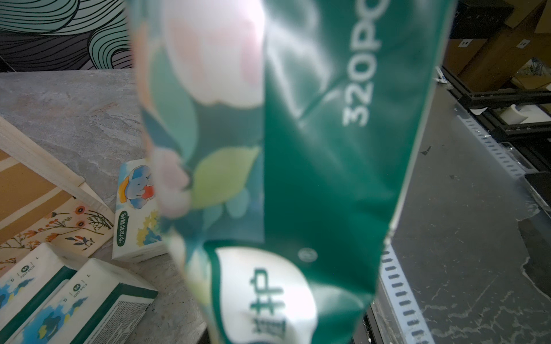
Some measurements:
Where along the depth axis is point (67, 42), counting from the camera? A rough figure will do. Answer in a sentence.
Answer: The range from the camera to point (67, 42) is 511 mm.
What's the depth of point (116, 33) in this frame? A rough figure will do. Answer in a sentence.
Answer: The depth of point (116, 33) is 517 mm.
how far is point (473, 325) from point (425, 156) in real life
A rough figure will do. Answer in a sentence.
Answer: The 3D distance between point (425, 156) and point (473, 325) comes to 287 mm.
